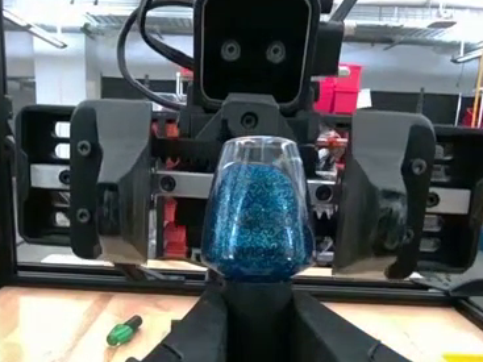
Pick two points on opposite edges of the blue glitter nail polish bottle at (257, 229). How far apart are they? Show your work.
True size ~ 3.3 cm
Edges: (257, 137), (257, 281)
Size in the image = 281 - 137 = 144 px
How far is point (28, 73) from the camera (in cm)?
509.1
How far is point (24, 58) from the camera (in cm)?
503.8
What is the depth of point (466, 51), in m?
4.716
